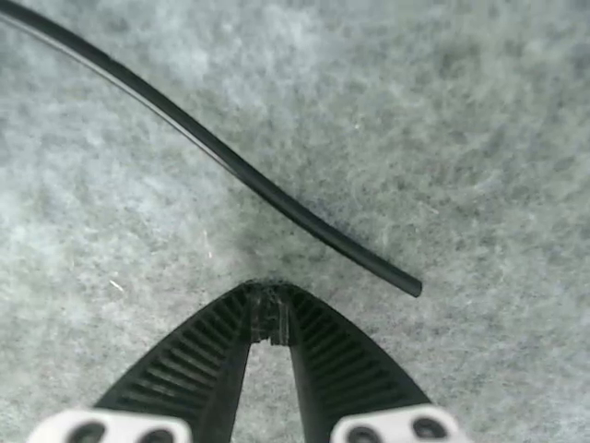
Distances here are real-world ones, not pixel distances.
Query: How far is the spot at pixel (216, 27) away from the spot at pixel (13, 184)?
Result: 0.085 m
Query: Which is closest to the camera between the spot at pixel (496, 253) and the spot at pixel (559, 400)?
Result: The spot at pixel (496, 253)
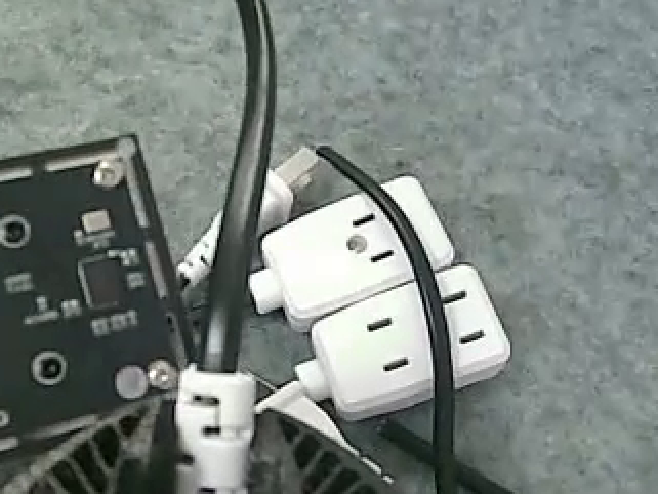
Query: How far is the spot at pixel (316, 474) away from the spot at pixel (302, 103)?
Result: 0.229 m
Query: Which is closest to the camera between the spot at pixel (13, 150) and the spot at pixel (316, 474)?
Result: The spot at pixel (316, 474)
